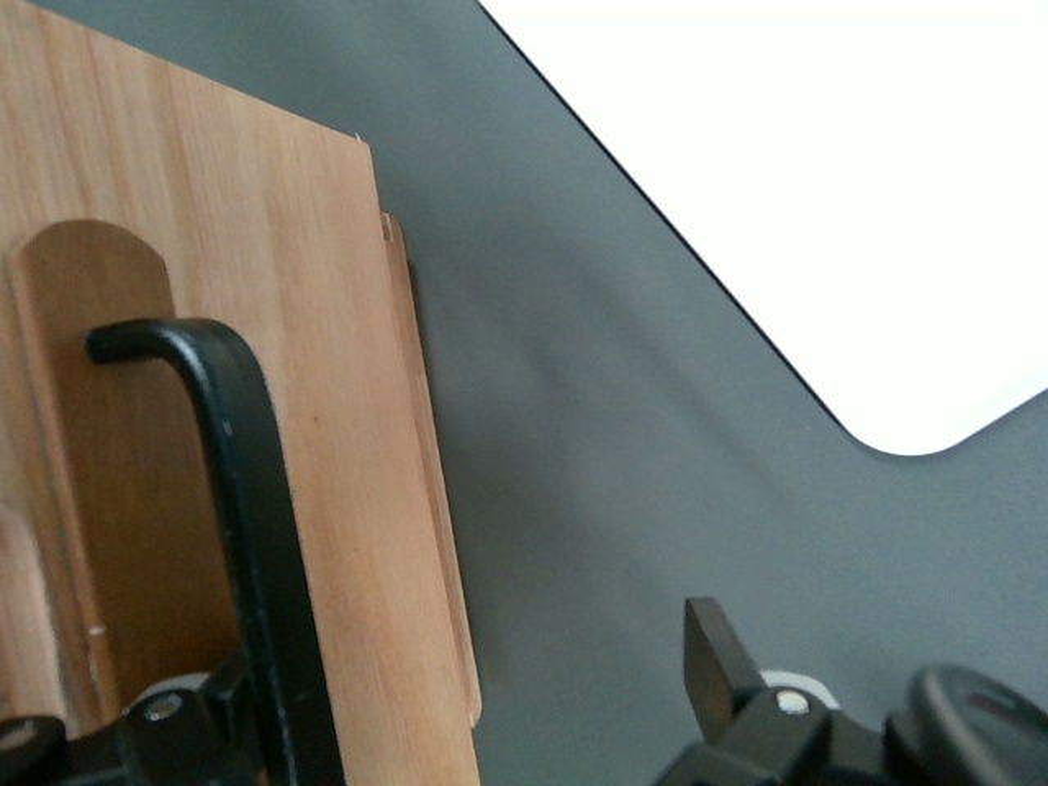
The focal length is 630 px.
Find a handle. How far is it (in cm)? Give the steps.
Location: (220, 372)
Endpoints: (157, 320), (338, 750)
Size in the image = sqrt((338 - 157)^2 + (750 - 320)^2) = 467 px
Real size: about 8.6 cm
Distance from the camera = focal length * real size / size in the image = 630 * 8.6 / 467 = 11.6 cm
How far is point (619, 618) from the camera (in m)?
0.39
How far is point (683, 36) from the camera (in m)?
0.33
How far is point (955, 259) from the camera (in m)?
0.30
